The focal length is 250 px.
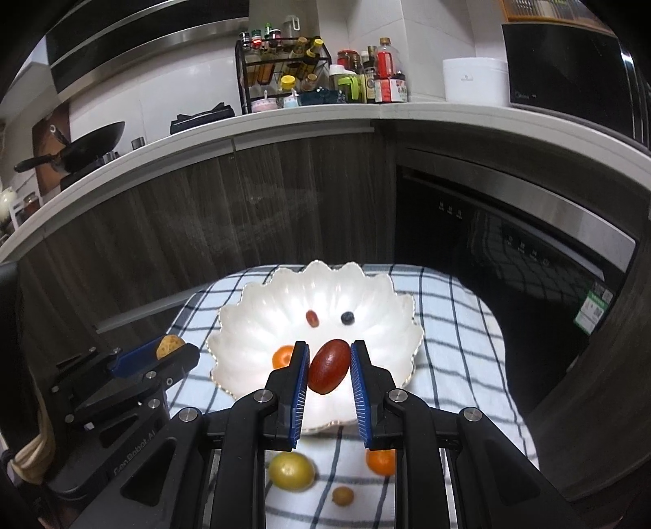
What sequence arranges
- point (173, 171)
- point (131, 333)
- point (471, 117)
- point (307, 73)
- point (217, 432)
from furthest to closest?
point (307, 73), point (131, 333), point (173, 171), point (471, 117), point (217, 432)

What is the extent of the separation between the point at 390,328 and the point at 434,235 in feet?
1.083

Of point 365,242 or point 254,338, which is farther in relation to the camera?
point 365,242

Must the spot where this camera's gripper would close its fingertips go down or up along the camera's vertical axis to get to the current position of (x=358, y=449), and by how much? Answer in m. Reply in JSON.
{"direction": "down", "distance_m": 0.153}

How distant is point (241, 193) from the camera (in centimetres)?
53.2

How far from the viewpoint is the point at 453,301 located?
15.81 inches

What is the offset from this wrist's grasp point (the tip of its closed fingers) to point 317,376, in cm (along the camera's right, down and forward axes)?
(-0.7, 1.3, -0.5)

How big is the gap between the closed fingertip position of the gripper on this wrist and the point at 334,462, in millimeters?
191

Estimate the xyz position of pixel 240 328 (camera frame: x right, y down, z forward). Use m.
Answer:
(-0.135, 0.072, 0.364)

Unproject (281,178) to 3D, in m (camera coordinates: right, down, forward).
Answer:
(-0.113, -0.241, 0.553)

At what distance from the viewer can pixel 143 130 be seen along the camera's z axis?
0.681 m

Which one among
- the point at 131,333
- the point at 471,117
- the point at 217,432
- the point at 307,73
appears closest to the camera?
the point at 217,432

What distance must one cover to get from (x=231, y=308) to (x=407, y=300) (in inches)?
10.25

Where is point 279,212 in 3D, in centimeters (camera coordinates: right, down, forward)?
(-12.2, -16.9, 59.7)

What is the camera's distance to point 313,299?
0.421m

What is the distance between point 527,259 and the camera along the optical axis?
1.115 ft

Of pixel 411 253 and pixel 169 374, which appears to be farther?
pixel 411 253

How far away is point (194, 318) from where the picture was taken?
43.1cm

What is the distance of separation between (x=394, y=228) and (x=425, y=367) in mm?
493

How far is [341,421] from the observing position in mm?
216

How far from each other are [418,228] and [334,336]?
398 millimetres

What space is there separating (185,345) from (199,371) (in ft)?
0.744

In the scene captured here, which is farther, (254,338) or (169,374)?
(254,338)

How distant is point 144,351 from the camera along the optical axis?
0.468 feet

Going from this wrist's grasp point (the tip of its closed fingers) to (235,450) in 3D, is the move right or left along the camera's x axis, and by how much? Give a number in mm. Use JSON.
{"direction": "left", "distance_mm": 27}

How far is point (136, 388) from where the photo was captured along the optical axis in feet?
0.308

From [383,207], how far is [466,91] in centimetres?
46.1
